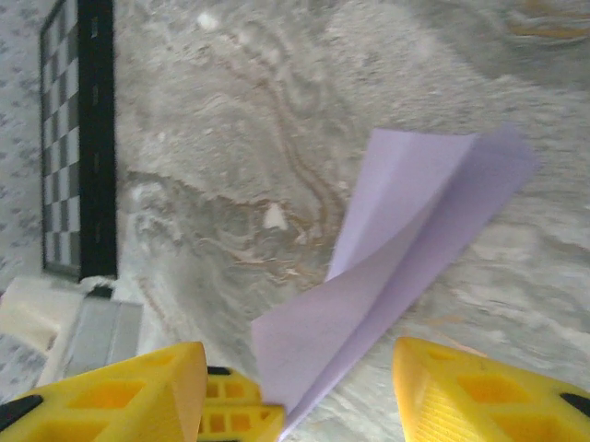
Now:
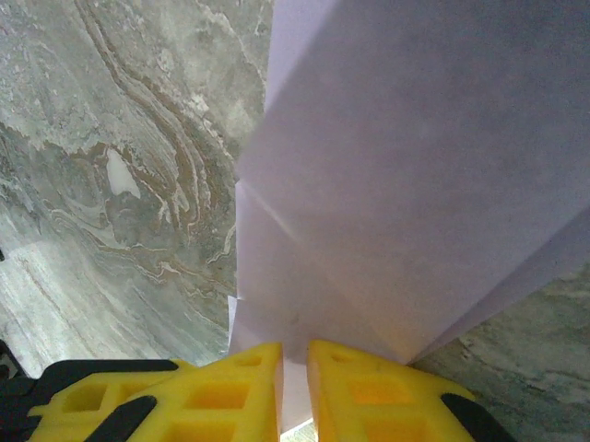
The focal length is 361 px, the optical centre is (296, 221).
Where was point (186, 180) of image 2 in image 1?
[323, 220]
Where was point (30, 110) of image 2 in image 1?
[215, 177]
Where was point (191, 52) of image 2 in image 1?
[344, 163]
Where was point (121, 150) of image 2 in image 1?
[282, 203]
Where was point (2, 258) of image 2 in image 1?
[116, 277]
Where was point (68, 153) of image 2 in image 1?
[236, 203]
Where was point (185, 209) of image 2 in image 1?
[318, 236]
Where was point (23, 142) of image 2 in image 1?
[196, 194]
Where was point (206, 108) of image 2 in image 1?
[345, 187]
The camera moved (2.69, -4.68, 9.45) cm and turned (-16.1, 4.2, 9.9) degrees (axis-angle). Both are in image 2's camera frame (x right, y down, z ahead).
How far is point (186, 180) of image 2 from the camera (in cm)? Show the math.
Same point in image 1: (323, 220)
Lens distortion: small
Corrected for the turn = (323, 220) rotated by (16.1, -4.2, -9.9) degrees = (287, 114)
Disparity in x = 287 − 186 = 101 px
Pixels from centre = 287 − 296 = -9 px
Depth = (focal length × move right − pixels from centre × move ahead) / disparity = (361 × 2.69 − (-9) × 9.45) / 101 = (971.09 − (-85.05)) / 101 = 1056.14 / 101 = 10.5 cm
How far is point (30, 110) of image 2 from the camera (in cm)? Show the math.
Same point in image 1: (215, 177)
Lens distortion: small
Corrected for the turn = (215, 177) rotated by (16.1, -4.2, -9.9) degrees = (163, 85)
Disparity in x = 163 − 30 = 133 px
Pixels from centre = 163 − 296 = -133 px
Depth = (focal length × move right − pixels from centre × move ahead) / disparity = (361 × 2.69 − (-133) × 9.45) / 133 = (971.09 − (-1256.85)) / 133 = 2227.94 / 133 = 16.8 cm
